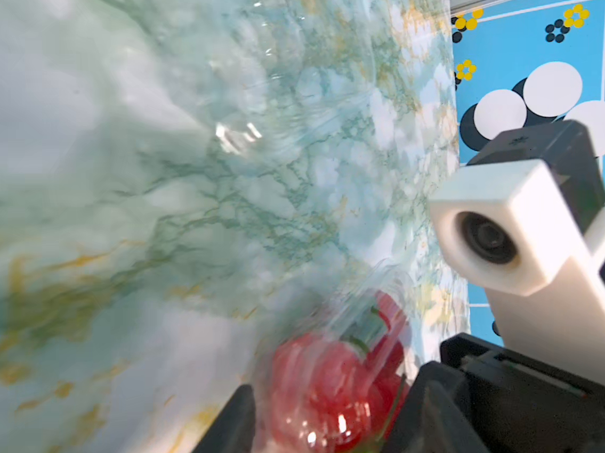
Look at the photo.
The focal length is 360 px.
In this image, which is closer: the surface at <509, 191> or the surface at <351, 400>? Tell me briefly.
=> I'd say the surface at <509, 191>.
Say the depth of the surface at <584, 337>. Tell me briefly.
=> 10.8 cm or so.
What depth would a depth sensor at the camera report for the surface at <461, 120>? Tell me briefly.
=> The camera is 59.5 cm from the surface at <461, 120>.
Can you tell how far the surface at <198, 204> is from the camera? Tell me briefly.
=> Depth: 12.0 cm.
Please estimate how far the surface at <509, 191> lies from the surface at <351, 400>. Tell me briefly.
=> Just about 8.7 cm.
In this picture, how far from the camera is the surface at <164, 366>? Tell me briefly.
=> The surface at <164, 366> sits about 11.1 cm away.
